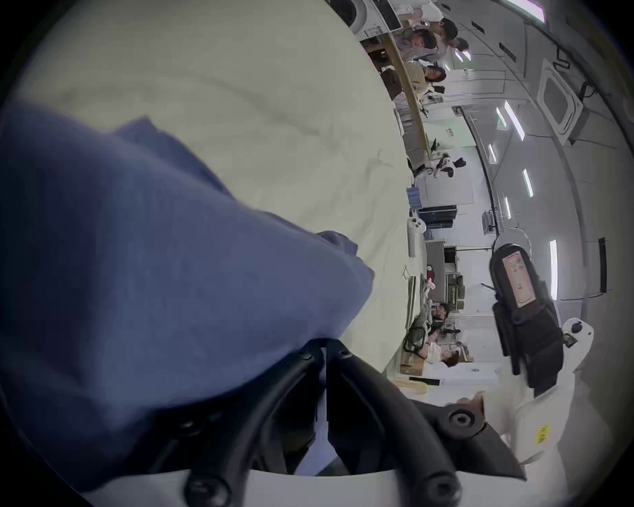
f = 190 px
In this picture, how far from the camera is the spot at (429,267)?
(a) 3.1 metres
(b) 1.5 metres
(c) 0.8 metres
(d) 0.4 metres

(a) 3.1 metres

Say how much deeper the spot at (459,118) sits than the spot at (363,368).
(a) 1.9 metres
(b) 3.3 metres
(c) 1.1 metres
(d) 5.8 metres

(b) 3.3 metres

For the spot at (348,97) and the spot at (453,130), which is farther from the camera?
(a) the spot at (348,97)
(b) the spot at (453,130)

(b) the spot at (453,130)

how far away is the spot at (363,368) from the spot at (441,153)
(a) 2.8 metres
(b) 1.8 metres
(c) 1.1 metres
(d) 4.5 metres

(d) 4.5 metres

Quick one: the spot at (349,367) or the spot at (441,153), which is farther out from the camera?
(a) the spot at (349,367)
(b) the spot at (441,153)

(b) the spot at (441,153)

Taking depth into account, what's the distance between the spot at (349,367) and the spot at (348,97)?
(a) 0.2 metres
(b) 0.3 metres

(b) 0.3 metres

